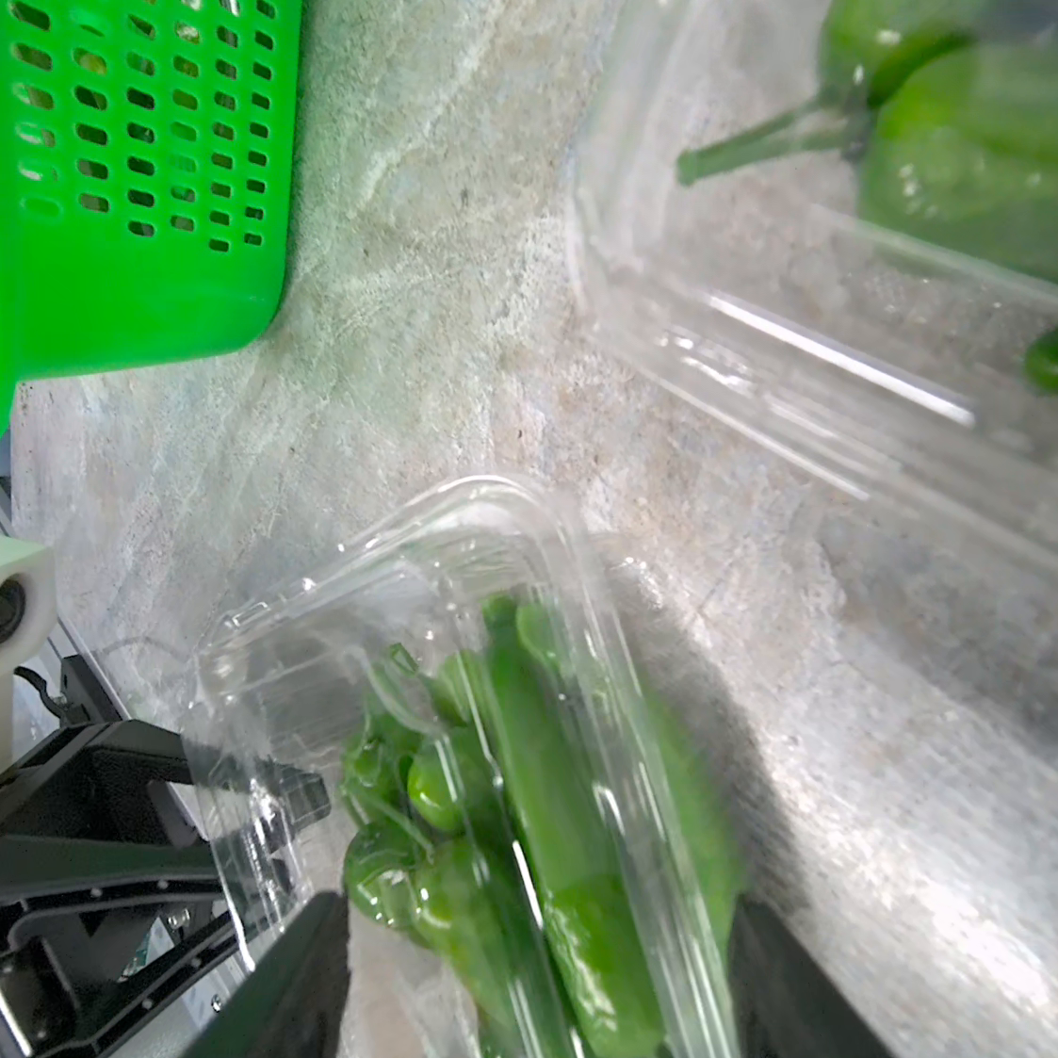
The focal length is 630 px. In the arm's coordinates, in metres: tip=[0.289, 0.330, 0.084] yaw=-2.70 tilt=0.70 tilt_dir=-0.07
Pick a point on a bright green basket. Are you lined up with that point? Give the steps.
Bright green basket: pixel (44, 154)
Spot straight below the gripper: (730, 757)
Offset right in the image ≈ -0.140 m
Offset up in the image ≈ 0.130 m
Image right, in the arm's axes = (cos(yaw), sin(yaw)) = (cos(-2.70), sin(-2.70)) = (-0.904, -0.427)
Image up, in the arm's axes = (-sin(yaw), cos(yaw)) = (0.427, -0.904)
Move = offset right × image right + offset up × image up = -0.140 × (-0.904, -0.427) + 0.130 × (0.427, -0.904) = (0.182, -0.058) m
Goal = tip + move = (0.289, 0.330) + (0.182, -0.058) = (0.471, 0.272) m
Distance to move = √(0.182² + (-0.058)²) = 0.191 m
Lined up (within 0.02 m)? 0.191 ≥ 0.02, so no
